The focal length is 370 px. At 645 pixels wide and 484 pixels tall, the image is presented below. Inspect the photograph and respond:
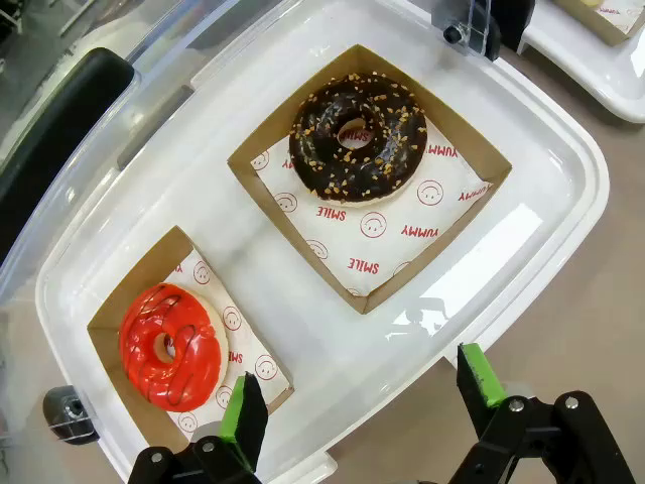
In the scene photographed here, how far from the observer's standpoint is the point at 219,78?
0.936ft

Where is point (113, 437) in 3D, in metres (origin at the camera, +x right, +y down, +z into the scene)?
(-0.184, 0.168, 0.254)

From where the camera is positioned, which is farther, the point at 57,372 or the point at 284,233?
the point at 57,372

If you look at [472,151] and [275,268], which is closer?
[472,151]

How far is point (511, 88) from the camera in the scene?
0.219 meters

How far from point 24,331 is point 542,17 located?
2.025 feet

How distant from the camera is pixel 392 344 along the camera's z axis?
0.230 metres

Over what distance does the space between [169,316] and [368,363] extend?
0.140 metres

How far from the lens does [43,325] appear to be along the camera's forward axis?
277 mm

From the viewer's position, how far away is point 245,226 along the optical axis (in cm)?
26.6

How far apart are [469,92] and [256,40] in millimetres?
183

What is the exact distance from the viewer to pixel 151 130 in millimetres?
290

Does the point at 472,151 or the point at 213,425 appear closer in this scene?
the point at 472,151

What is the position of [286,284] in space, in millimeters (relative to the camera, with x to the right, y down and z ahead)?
(-24, 26, 252)

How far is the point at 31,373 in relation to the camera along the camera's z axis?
308 mm

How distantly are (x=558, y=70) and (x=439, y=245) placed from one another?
186 mm

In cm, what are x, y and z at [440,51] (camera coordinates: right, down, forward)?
(9.3, -15.2, 24.6)

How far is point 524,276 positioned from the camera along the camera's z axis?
20.2 centimetres

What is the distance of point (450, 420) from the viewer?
22.0cm

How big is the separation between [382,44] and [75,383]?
0.392 metres

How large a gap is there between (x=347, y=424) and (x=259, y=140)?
207 millimetres
